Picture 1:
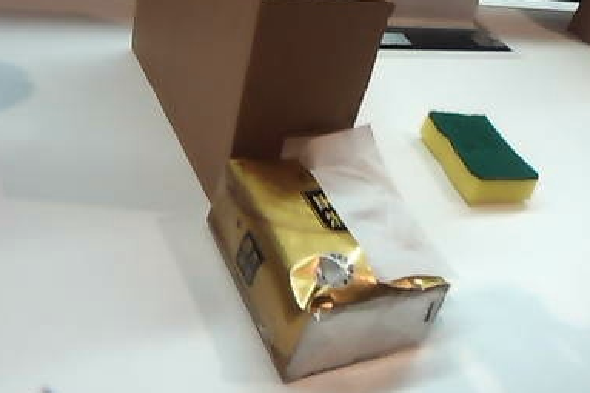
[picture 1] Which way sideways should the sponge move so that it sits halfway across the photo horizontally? left
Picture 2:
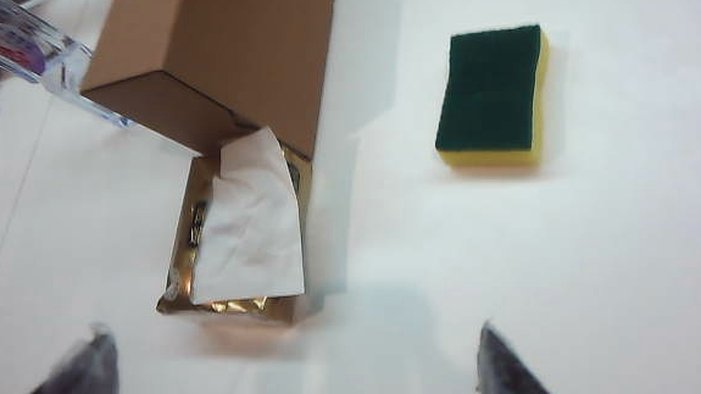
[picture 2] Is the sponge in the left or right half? right
